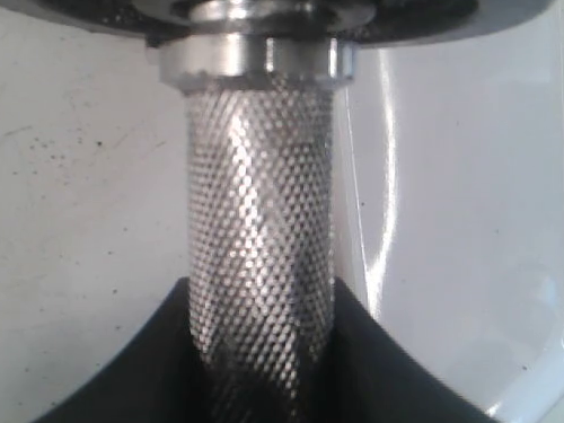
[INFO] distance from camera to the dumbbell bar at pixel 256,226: 8.2 cm
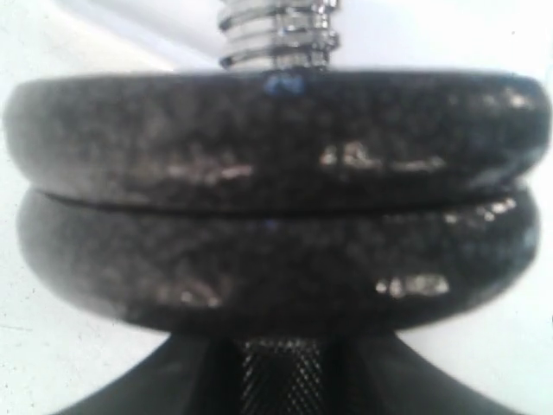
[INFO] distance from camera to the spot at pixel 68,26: 18.8 cm
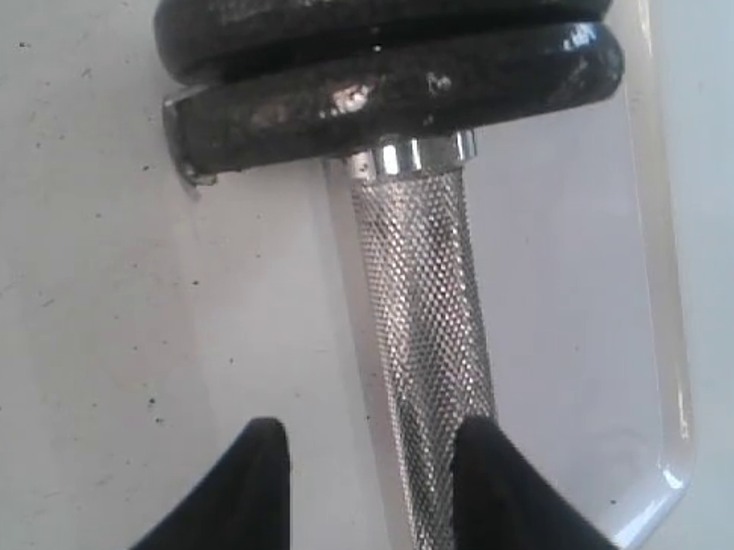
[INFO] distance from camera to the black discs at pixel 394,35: 12.6 cm
